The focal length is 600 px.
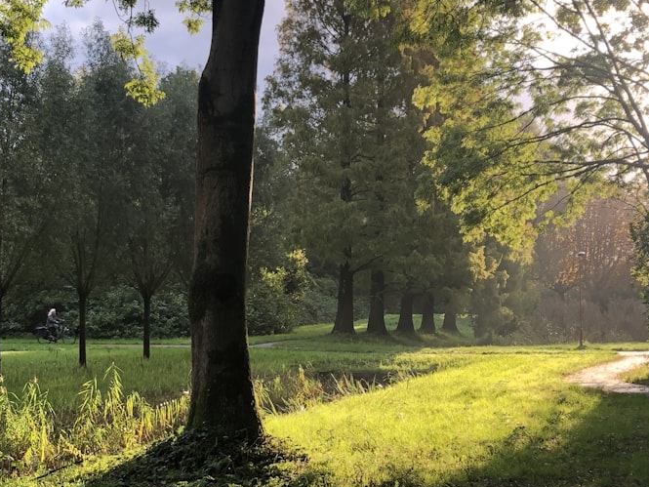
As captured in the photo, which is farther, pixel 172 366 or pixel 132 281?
pixel 132 281

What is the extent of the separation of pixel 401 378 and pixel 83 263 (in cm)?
817

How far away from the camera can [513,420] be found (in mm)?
7075

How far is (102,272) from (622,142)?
42.4ft

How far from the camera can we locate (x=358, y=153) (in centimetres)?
2332

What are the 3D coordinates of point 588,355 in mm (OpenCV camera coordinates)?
(7520, 3192, 16839)

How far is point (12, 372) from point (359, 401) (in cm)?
803

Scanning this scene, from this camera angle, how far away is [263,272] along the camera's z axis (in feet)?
84.5

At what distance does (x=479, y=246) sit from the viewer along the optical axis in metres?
25.8

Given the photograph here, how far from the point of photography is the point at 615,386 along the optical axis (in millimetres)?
10029

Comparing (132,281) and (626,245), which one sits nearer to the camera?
(132,281)

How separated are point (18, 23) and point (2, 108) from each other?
10.9 ft

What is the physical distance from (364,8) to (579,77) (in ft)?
18.9

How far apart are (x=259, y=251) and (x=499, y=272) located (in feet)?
39.5

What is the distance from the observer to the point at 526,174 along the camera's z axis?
1403 centimetres

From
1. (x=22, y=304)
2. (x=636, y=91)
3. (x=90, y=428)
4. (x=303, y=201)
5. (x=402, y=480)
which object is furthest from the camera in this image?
(x=22, y=304)

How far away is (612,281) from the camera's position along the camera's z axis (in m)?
35.1

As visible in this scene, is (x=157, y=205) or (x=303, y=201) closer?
(x=157, y=205)

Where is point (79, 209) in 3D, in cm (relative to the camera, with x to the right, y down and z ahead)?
(-529, -72, 1327)

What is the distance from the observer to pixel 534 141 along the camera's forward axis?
1381 centimetres

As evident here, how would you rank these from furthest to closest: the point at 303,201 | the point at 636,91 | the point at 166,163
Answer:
the point at 303,201 > the point at 166,163 > the point at 636,91

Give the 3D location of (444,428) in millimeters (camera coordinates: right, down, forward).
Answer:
(1344, 2077, 6623)

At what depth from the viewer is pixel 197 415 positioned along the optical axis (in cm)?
557
